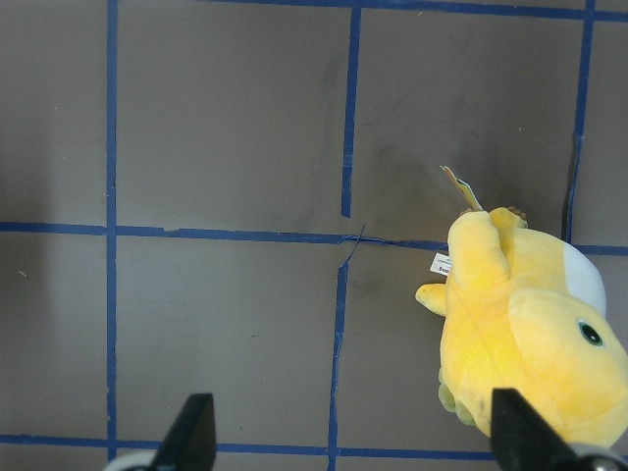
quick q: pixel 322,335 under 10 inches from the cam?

no

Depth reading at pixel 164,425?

Approximately 19.4 inches.

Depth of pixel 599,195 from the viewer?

18.5 inches from the camera.

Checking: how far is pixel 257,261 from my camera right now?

That's 18.7 inches.

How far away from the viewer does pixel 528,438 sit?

I'd estimate 4.7 inches.

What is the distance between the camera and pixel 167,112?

18.1 inches from the camera.

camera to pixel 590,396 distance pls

Close to 10.7 inches.

